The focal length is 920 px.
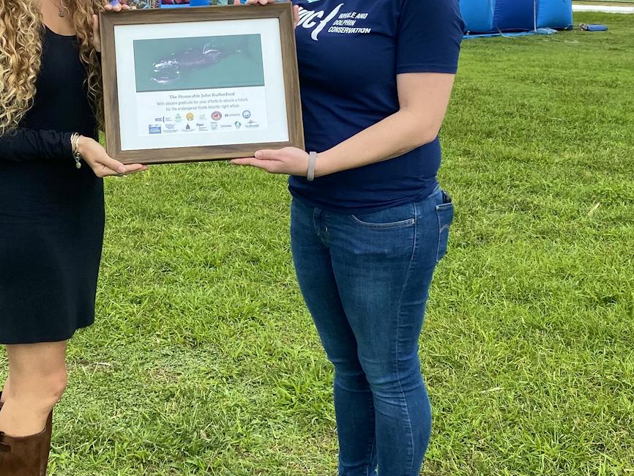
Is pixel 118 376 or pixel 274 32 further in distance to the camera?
pixel 118 376

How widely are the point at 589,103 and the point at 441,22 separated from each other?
8167mm

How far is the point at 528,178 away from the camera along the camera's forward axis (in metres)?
6.86

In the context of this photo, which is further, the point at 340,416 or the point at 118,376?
the point at 118,376

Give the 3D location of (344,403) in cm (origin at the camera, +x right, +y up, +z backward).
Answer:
(8, -49, -278)

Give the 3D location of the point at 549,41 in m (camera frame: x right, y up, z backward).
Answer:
(3.94, 3.37, -15.91)

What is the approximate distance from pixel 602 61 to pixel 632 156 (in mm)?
6358

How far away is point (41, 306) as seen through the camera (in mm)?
2293

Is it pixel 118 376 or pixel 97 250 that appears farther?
pixel 118 376

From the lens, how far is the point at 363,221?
2.35 m

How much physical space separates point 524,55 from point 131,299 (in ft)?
34.7

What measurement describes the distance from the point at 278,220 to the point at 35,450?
3.38 m

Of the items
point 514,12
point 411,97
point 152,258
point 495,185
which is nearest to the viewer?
point 411,97

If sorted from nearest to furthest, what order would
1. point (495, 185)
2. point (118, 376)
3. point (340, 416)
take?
point (340, 416), point (118, 376), point (495, 185)

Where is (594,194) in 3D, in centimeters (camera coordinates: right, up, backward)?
(189, 31, -651)

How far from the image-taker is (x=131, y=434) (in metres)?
3.32

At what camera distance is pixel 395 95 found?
7.47ft

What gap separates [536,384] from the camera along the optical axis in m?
3.82

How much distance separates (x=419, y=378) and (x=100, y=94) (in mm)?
1170

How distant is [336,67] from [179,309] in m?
2.34

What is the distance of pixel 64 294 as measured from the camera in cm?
232

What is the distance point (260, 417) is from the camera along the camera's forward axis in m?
3.50

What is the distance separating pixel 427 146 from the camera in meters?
2.38
